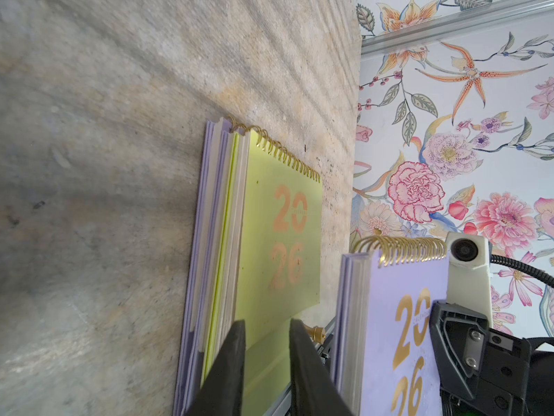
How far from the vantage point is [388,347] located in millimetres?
124

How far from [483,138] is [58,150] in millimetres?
803

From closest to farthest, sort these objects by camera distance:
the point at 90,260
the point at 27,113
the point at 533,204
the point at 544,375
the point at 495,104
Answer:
the point at 27,113
the point at 90,260
the point at 544,375
the point at 533,204
the point at 495,104

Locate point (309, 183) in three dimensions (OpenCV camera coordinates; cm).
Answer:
(3.3, -2.4, 24.0)

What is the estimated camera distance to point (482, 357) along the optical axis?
0.663ft

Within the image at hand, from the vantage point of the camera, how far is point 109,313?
11.6 centimetres

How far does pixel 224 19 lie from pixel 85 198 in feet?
0.525

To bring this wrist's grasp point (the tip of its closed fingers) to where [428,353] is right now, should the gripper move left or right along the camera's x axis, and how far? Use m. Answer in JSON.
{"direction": "right", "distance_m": 0.114}

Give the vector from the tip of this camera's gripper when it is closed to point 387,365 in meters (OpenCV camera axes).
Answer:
(0.060, 0.028, 0.028)

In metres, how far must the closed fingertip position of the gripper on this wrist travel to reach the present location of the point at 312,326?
0.336

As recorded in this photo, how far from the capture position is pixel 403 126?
68.3cm

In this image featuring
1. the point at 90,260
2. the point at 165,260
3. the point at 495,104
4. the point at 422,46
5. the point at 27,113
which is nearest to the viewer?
the point at 27,113

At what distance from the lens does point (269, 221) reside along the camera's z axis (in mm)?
171

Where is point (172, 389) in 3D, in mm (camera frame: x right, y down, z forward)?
(-69, 111, 153)

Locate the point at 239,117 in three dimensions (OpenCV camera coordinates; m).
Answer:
(-0.033, -0.074, 0.200)

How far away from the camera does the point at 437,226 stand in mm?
627

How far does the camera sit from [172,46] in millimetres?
139

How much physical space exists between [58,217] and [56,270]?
0.070 ft

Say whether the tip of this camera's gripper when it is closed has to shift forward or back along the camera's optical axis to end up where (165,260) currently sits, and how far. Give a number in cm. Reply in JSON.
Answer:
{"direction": "forward", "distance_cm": 4.6}

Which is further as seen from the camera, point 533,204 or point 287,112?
point 533,204

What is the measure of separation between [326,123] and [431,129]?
409 millimetres

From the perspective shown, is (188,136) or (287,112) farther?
(287,112)

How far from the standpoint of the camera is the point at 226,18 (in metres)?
0.179

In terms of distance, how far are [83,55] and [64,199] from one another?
6.1 centimetres

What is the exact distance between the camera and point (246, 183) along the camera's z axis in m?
0.143

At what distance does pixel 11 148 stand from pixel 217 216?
94mm

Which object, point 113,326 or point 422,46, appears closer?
point 113,326
